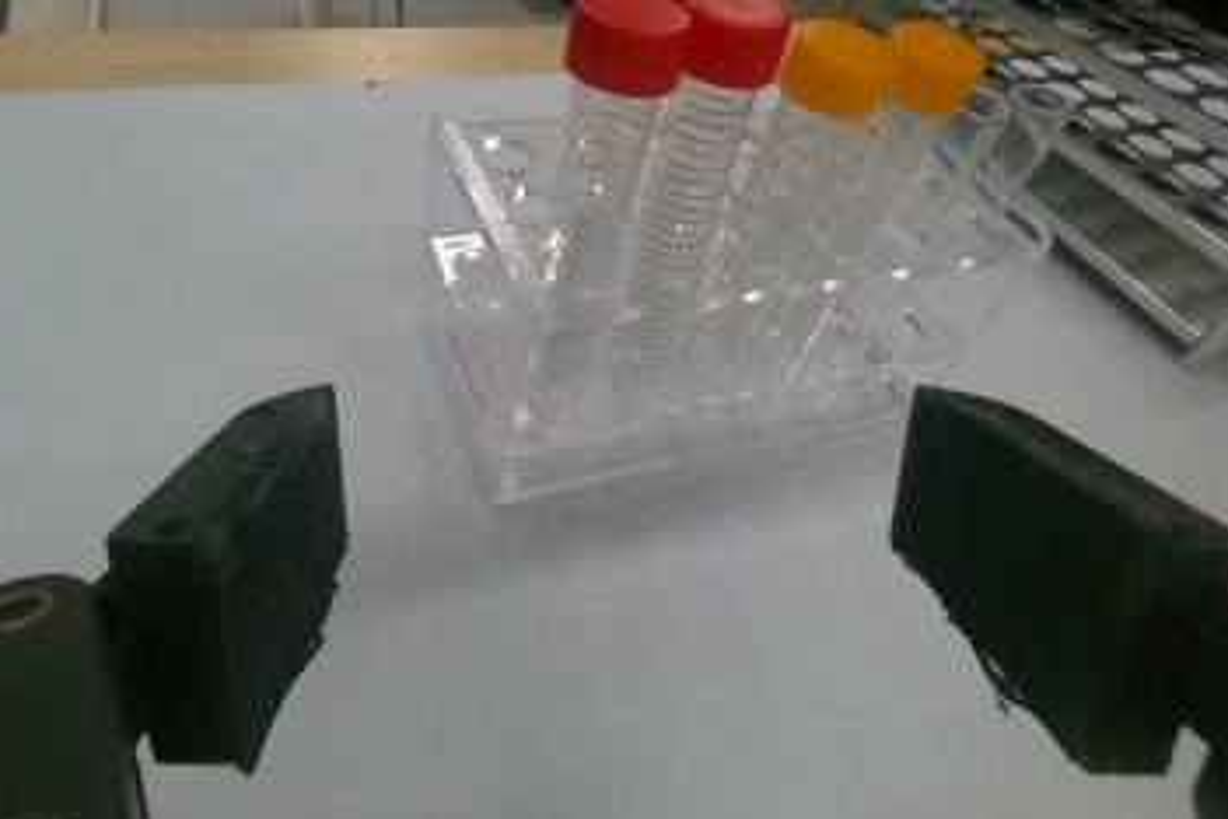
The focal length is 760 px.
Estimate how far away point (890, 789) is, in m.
0.18
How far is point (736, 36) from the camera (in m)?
0.13
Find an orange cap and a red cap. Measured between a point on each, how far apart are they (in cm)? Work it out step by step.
Orange cap: at (935, 57), depth ≈ 15.1 cm
Red cap: at (600, 57), depth ≈ 12.7 cm
Difference in the image plane ≈ 7.0 cm
Depth difference = 15.1 - 12.7 = 2.4 cm
Straight-line distance = √(difference in the image plane² + depth difference²) = √(7.0² + 2.4²) = 7.4 cm
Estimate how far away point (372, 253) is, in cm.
27.4
